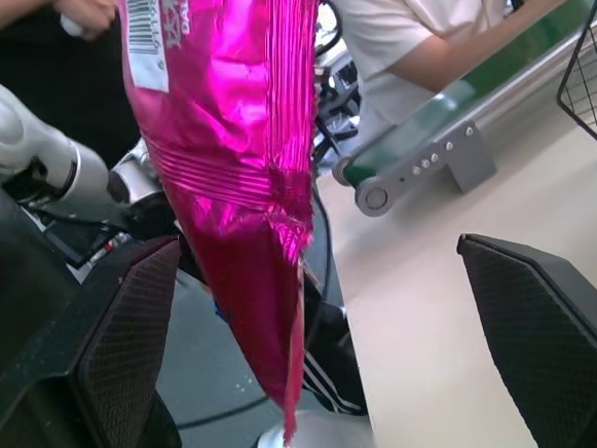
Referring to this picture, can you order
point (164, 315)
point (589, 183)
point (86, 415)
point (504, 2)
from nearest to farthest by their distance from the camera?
point (86, 415), point (164, 315), point (589, 183), point (504, 2)

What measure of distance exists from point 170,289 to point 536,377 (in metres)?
0.076

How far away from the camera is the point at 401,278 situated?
1.255ft

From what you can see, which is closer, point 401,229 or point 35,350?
point 35,350

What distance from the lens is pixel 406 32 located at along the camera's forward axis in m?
0.749

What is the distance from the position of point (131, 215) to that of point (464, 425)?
13.48 inches

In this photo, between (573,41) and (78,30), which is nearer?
(573,41)

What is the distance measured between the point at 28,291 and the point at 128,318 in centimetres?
17.0

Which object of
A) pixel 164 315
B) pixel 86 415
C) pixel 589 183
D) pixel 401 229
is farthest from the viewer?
pixel 401 229

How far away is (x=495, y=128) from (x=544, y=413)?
0.445 m

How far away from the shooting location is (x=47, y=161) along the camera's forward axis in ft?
1.080

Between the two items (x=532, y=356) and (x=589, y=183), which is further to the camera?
(x=589, y=183)

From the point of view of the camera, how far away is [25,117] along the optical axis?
12.00 inches

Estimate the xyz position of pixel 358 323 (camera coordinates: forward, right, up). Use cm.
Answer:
(37.6, 5.5, -9.2)

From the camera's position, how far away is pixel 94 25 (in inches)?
21.88

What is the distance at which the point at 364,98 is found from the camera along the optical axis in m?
0.872

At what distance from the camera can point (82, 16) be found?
0.546 meters

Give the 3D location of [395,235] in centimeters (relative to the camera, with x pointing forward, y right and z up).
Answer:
(43.4, 10.3, -1.3)

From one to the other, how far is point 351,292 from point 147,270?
1.140 ft

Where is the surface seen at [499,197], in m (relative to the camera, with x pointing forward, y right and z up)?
(0.380, 0.189, 0.025)

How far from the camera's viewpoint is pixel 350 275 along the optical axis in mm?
432

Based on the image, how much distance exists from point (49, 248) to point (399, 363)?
255 millimetres

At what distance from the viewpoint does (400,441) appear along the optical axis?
0.879 ft
